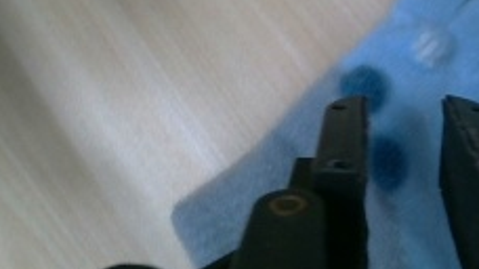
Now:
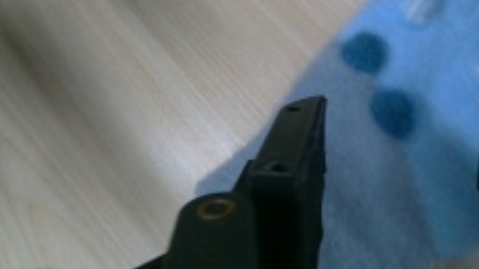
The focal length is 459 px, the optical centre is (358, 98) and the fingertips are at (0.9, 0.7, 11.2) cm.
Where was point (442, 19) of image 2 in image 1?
[449, 68]
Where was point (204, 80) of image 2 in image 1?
[182, 76]
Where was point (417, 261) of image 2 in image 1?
out of view
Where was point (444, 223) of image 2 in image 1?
out of view
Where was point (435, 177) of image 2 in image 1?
[420, 235]
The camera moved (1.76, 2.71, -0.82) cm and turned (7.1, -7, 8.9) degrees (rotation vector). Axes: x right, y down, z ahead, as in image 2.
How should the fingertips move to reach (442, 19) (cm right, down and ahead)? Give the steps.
Match in image 1: (449, 68)
Lens distortion: small
Without the rotation = (449, 68) rotated by (-7.1, 7, -8.9) degrees = (507, 106)
Shift in y = 106 - 19 = 87 px
Pixels from centre = 106 - 98 = 8 px
Depth = (focal length * move down - pixels from centre * move ahead) / shift = (459 * 2.71 - 8 * (-0.82)) / 87 = (1243.89 - (-6.56)) / 87 = 1250.45 / 87 = 14.4 cm
Right of the camera = (x - centre x) * depth / focal length = (442 - 358) * 14.4 / 459 = 2.6 cm
Down from the camera = (y - centre y) * depth / focal length = (19 - 98) * 14.4 / 459 = -2.5 cm
From the fingertips = (right, down, depth) - fingertips = (2.6, -2.5, 14.4) - (0.9, 0.7, 11.2) = (1.7, -3.2, 3.2) cm
Would the fingertips close on that exact spot? no
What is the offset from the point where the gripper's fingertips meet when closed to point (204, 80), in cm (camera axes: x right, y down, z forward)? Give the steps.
Match in image 1: (182, 76)
Lens distortion: small
Without the rotation = (182, 76) rotated by (-7.1, 7, -8.9) degrees = (246, 155)
Shift in y = 155 - 80 = 75 px
Pixels from centre = 155 - 98 = 57 px
Depth = (focal length * move down - pixels from centre * move ahead) / shift = (459 * 2.71 - 57 * (-0.82)) / 75 = (1243.89 - (-46.74)) / 75 = 1290.63 / 75 = 17.2 cm
Right of the camera = (x - centre x) * depth / focal length = (204 - 358) * 17.2 / 459 = -5.8 cm
Down from the camera = (y - centre y) * depth / focal length = (80 - 98) * 17.2 / 459 = -0.7 cm
From the fingertips = (right, down, depth) - fingertips = (-5.8, -0.7, 17.2) - (0.9, 0.7, 11.2) = (-6.7, -1.4, 6.0) cm
Would the fingertips close on that exact spot? no
